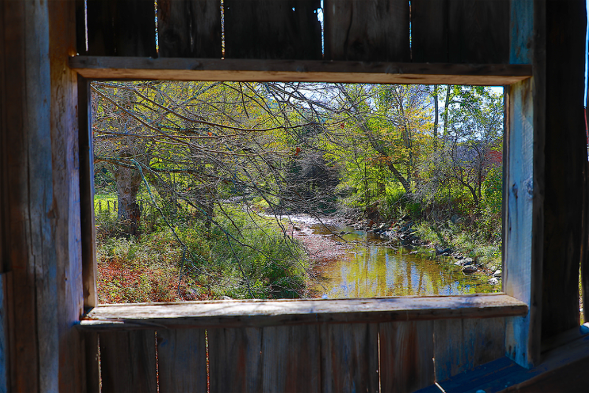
Give me the depth of the wooden plank at (295, 70). Answer in inches.
43
Please work out how wide the vertical wood plank at (524, 220) is. Answer in inches.
4
Please, the length of the wooden window frame at (363, 307), in inches?
48
How long is it, the wooden plank at (295, 70), in inches?
47
